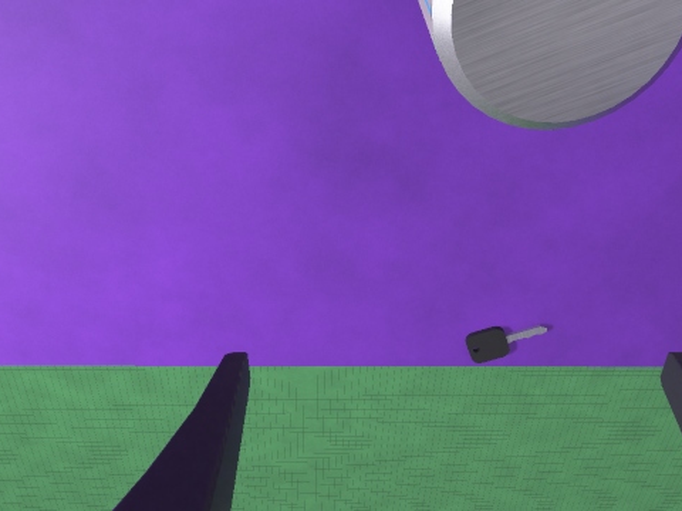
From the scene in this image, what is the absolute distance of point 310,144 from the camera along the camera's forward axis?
321 mm

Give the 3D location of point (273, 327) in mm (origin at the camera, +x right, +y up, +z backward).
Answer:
(-36, -39, -384)

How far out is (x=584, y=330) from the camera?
38.9 centimetres

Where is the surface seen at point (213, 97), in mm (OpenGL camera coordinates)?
(-55, 68, -307)

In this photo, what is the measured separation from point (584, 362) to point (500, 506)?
62.76 inches

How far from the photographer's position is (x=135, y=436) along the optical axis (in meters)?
1.666

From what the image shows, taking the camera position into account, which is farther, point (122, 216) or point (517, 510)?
point (517, 510)

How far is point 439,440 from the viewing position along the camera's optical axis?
1697 mm

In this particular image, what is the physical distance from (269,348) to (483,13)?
26.2cm

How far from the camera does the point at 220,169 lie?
0.328 meters

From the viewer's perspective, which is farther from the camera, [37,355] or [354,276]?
[37,355]

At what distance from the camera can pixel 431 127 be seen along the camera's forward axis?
1.039 feet

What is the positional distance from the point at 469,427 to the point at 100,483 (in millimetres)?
912

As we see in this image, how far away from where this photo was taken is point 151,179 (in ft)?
1.084

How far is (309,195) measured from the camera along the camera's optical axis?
13.25 inches

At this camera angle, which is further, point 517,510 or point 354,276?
point 517,510

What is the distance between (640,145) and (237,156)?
18.5 centimetres

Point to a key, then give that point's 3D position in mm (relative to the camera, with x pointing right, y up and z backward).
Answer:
(496, 341), at (86, -48, -389)
